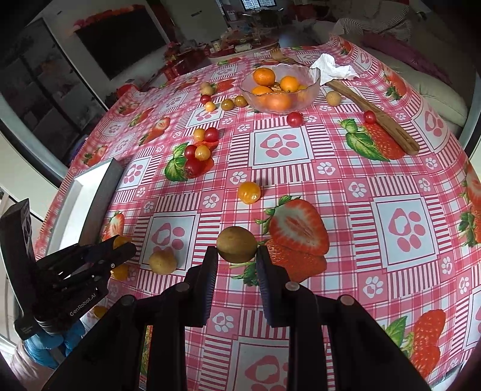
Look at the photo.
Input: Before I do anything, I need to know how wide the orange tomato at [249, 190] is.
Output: 22 millimeters
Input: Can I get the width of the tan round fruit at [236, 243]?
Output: 26 millimeters
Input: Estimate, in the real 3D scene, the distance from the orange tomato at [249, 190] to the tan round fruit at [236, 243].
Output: 75 millimeters
